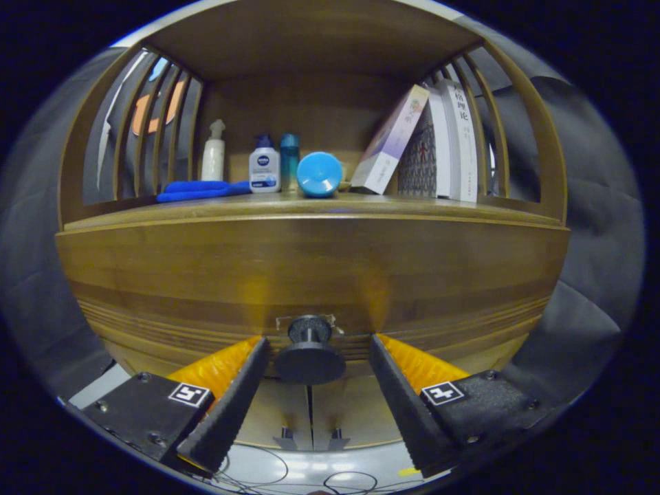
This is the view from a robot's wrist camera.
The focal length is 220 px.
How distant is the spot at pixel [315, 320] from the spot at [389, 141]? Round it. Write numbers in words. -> Twenty-seven centimetres.
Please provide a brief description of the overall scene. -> A gripper with two black and orange fingers is positioned before a wooden cabinet, with a dark round knob between the fingers. The open shelf above holds several toiletry containers, a blue cloth and a few books, one of which leans to the side. Dark grey fabric is visible on both sides of the cabinet.
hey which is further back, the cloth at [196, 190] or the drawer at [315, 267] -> The cloth.
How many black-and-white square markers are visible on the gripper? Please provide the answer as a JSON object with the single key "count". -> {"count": 2}
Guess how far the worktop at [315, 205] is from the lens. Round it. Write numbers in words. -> Eleven centimetres.
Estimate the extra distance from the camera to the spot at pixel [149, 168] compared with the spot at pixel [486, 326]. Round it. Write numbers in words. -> Thirteen centimetres.
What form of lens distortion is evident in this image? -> Strong fisheye (barrel) distortion
